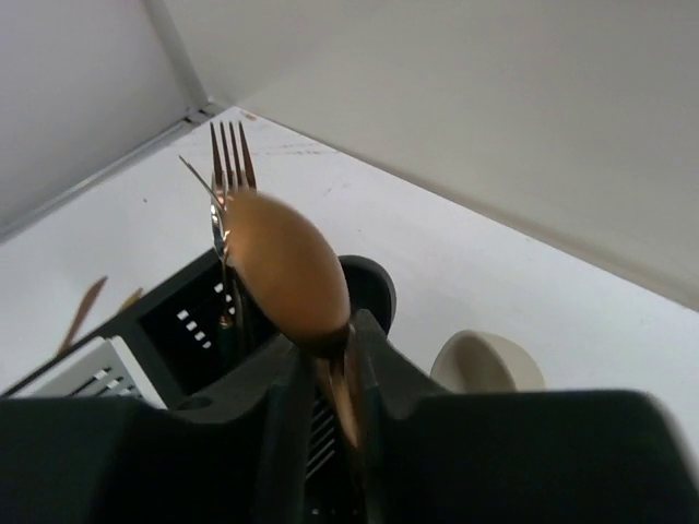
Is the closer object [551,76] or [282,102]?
[551,76]

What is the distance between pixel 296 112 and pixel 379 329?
51.1 centimetres

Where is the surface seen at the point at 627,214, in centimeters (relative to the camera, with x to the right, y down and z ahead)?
(21.7, -4.0, 33.6)

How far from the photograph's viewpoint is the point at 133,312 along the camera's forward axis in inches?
10.09

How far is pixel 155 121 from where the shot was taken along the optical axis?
0.776 metres

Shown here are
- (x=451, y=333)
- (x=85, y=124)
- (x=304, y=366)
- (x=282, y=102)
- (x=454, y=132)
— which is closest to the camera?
(x=304, y=366)

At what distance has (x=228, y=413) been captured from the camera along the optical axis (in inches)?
2.56

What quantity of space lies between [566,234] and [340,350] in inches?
13.37

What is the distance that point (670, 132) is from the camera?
0.277m

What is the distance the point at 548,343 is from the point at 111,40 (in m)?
0.745

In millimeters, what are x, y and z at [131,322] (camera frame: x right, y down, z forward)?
(-129, 34, 251)

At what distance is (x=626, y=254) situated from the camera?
361mm

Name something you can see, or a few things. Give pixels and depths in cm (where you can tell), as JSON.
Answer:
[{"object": "white spoon bowl", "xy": [486, 366]}, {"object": "copper spoon", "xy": [289, 266], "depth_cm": 10.9}, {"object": "gold fork", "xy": [227, 164]}]

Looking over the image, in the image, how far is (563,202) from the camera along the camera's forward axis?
0.372m

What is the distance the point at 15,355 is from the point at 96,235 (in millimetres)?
165

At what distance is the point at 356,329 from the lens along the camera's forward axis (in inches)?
4.75

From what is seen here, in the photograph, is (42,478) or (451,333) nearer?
(42,478)

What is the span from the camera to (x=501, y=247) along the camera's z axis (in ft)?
1.345
